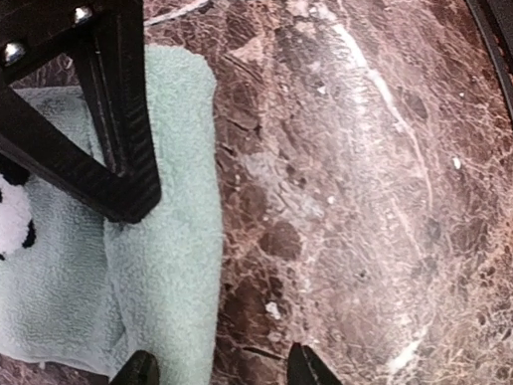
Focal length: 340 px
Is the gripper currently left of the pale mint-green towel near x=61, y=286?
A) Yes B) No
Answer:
B
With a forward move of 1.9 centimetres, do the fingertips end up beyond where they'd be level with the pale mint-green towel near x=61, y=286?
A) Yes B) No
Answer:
B
